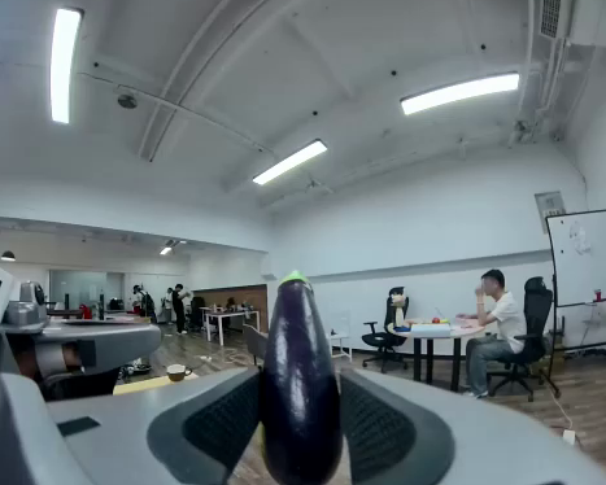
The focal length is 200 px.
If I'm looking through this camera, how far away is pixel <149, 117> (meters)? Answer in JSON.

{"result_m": 2.28}

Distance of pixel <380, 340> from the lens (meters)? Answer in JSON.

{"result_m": 2.49}

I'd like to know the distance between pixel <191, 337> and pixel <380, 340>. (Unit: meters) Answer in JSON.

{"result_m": 5.16}

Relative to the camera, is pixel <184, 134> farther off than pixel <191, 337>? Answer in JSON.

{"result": false}

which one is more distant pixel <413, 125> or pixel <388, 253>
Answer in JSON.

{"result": "pixel <388, 253>"}

